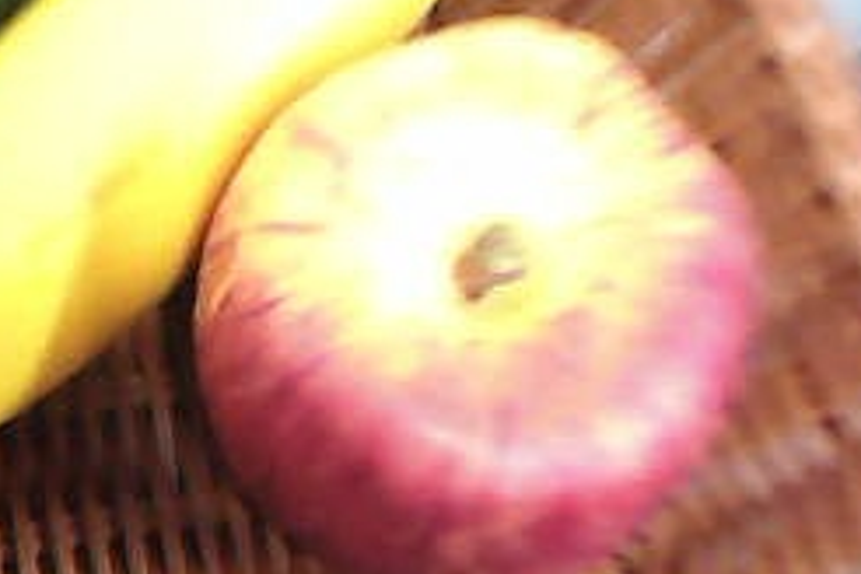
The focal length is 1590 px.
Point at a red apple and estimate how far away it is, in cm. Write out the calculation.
Location: (477, 295)
Edges: (270, 511), (668, 113)
Size in the image = √((668 - 270)² + (511 - 113)²) = 563 px
Physical size ≈ 6.8 cm
Distance from the camera = focal length × physical size / size in the image = 1590 × 6.8 / 563 = 19.2 cm
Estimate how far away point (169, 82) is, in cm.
20.9
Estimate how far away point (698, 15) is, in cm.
22.8
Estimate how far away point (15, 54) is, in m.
0.214
